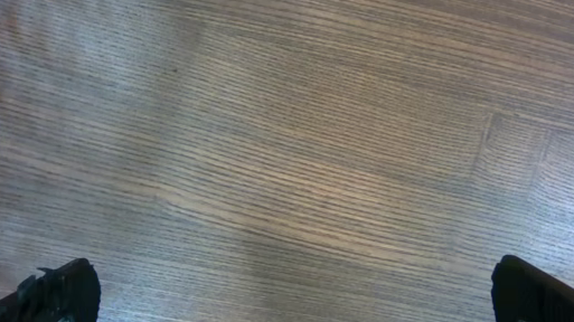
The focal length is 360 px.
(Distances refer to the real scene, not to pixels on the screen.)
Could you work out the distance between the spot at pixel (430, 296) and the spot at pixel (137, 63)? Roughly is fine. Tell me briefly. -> Estimated: 206 mm.
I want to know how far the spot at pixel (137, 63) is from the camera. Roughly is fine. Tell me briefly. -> Around 191 mm.
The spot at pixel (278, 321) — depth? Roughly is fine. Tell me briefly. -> The spot at pixel (278, 321) sits about 205 mm away.
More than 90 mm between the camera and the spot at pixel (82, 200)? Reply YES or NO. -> YES
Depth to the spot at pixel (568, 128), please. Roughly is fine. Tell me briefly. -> Around 197 mm.
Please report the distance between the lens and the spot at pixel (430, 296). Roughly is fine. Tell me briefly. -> That's 205 mm.
